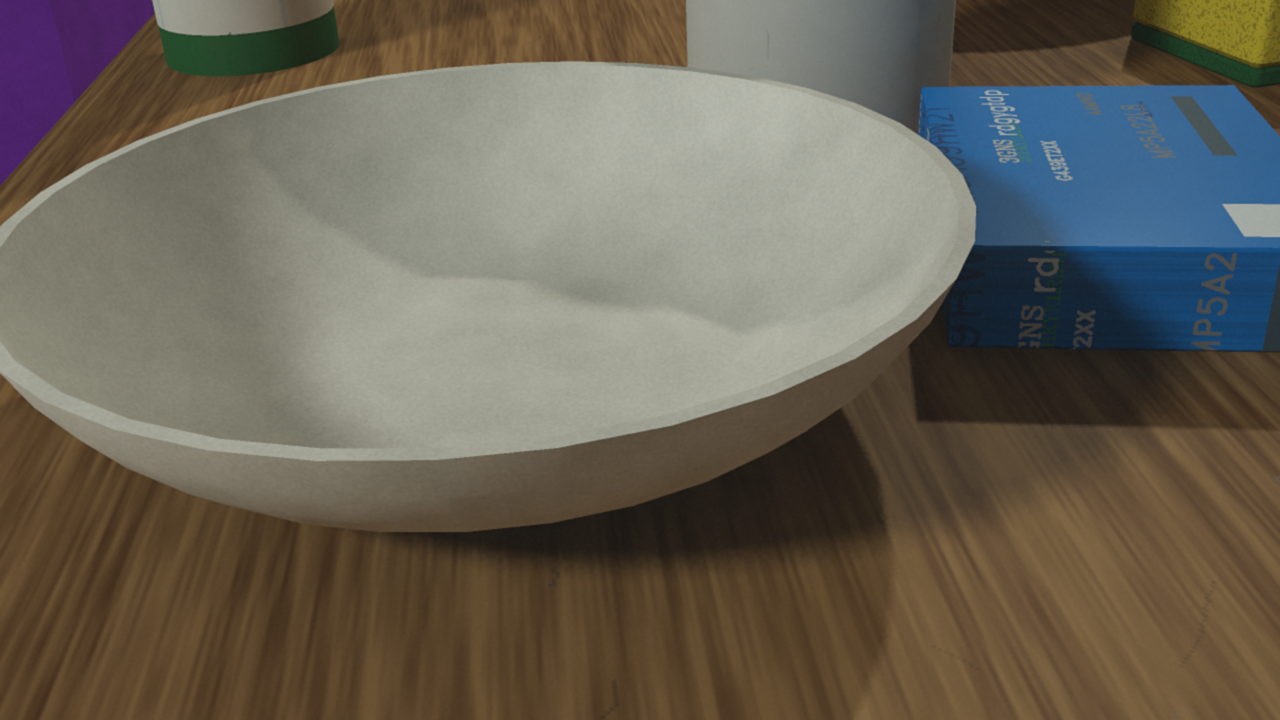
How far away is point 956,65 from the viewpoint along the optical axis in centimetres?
45.9

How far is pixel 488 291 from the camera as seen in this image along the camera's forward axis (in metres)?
0.308

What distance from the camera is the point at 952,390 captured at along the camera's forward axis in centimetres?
26.8

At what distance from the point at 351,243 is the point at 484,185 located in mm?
37

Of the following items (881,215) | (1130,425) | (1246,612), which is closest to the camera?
(1246,612)

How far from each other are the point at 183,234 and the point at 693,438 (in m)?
0.158

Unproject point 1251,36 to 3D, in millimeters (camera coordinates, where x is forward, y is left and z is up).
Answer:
(420, -191, 101)

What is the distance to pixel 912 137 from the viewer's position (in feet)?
0.911

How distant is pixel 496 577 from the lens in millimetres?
221

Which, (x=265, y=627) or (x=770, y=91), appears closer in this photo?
(x=265, y=627)

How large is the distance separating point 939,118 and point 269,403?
18.1 cm

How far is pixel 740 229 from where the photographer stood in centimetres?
30.7

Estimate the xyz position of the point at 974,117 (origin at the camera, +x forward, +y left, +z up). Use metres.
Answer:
(0.340, -0.085, 0.062)

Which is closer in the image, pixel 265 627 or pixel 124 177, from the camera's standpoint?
pixel 265 627

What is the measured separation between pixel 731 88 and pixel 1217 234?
0.114m

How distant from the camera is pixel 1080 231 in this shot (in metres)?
0.276

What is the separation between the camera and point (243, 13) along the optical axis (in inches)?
18.70
